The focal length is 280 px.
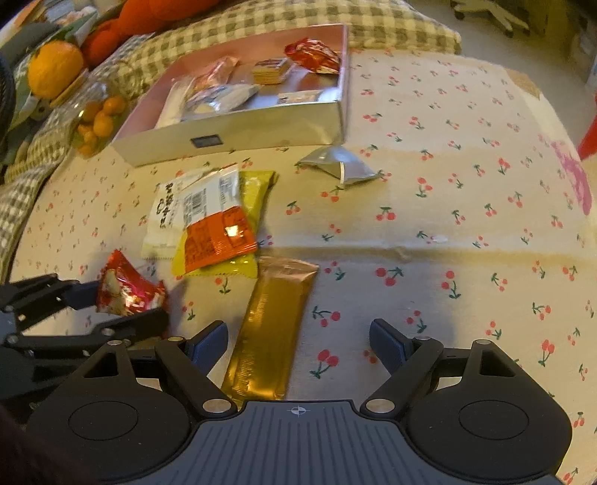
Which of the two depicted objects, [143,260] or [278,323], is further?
[143,260]

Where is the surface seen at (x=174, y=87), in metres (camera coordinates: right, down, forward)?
(-0.164, -0.223, 0.289)

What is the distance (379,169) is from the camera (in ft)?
0.65

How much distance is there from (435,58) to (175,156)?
1.110 ft

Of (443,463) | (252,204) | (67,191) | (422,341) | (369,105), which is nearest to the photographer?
(443,463)

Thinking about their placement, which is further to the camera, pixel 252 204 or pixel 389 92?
pixel 389 92

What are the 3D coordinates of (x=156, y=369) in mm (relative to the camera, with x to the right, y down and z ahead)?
(-47, 37, 78)

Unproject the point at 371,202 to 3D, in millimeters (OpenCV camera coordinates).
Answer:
(50, -38, 189)

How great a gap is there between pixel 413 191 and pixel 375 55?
0.755ft

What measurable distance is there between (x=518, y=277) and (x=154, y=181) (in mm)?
332

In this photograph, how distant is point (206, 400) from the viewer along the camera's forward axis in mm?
58

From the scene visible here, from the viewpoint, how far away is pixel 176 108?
27.3cm

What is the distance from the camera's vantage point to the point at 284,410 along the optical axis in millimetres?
56

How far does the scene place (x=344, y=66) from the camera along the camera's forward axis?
0.665 feet

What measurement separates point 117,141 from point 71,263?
150 mm

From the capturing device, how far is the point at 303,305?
16.8 cm

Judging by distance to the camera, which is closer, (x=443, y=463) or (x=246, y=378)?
(x=443, y=463)

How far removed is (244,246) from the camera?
16.4 cm

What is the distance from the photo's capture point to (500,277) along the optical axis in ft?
0.49

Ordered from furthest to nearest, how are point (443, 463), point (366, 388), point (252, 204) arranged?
point (252, 204) > point (366, 388) > point (443, 463)

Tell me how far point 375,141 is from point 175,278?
19.4 centimetres

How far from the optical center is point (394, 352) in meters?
0.10

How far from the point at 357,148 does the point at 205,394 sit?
0.21 meters
